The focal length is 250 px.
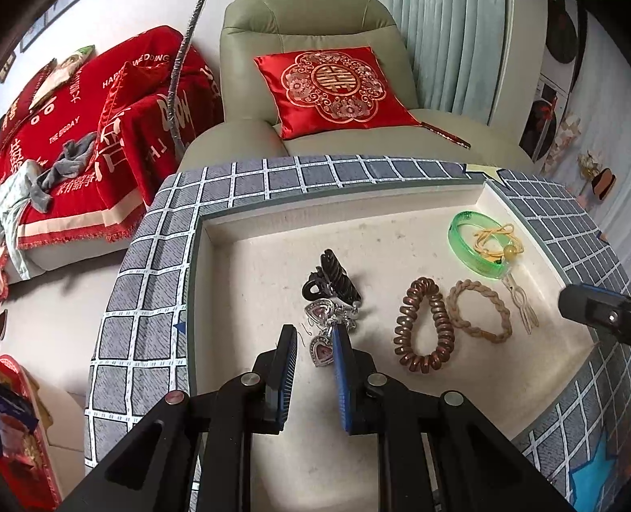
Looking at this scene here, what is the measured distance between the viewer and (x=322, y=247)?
19.7 centimetres

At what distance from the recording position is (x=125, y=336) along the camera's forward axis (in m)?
0.144

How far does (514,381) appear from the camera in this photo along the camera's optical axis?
4.61 inches

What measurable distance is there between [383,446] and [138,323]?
0.188 metres

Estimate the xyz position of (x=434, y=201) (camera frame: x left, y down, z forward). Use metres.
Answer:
(-0.118, -0.056, 0.224)

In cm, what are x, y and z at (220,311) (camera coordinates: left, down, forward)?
(6.5, 3.8, 15.9)

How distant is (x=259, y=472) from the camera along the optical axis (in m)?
0.094

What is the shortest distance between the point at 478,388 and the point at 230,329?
0.553 feet

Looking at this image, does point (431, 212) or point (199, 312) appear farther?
point (431, 212)

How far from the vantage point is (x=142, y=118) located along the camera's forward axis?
459 mm

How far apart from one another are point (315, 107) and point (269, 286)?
0.591 metres

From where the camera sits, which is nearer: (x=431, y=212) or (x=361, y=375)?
(x=361, y=375)

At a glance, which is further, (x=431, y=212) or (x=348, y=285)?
(x=431, y=212)

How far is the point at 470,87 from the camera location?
25.38 inches

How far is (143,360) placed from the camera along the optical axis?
0.136 meters

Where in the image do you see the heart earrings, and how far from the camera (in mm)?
(321, 347), 137 mm

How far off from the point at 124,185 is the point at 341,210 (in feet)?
2.170

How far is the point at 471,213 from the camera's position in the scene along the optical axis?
21.1cm
